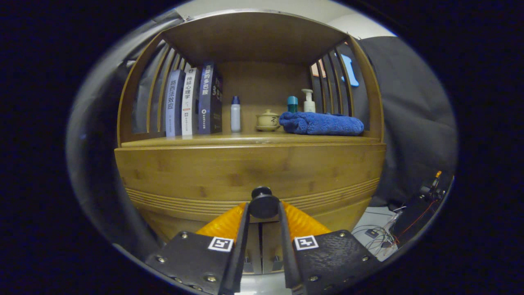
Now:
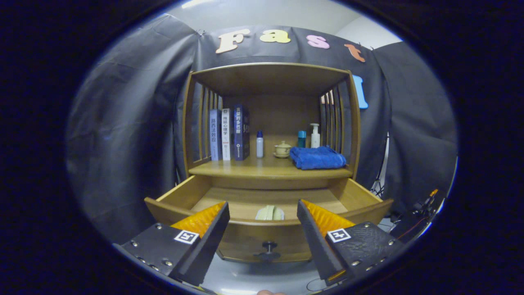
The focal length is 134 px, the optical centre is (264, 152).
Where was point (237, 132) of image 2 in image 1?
[204, 93]
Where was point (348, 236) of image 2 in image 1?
on the gripper
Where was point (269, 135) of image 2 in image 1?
[247, 104]
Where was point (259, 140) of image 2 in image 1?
[235, 107]
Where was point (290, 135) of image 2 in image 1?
[275, 105]
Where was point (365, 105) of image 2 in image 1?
[356, 82]
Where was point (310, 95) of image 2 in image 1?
[298, 63]
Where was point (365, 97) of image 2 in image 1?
[355, 76]
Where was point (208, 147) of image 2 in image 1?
[161, 118]
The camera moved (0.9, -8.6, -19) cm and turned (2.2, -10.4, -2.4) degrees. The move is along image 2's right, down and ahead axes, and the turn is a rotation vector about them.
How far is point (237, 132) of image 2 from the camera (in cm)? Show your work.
Match in image 1: (204, 93)
Lens distortion: too large to triangulate
Depth: about 54.5 cm
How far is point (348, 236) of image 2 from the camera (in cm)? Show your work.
Match in image 1: it moves with the camera, so can't triangulate
Depth: about 5.7 cm
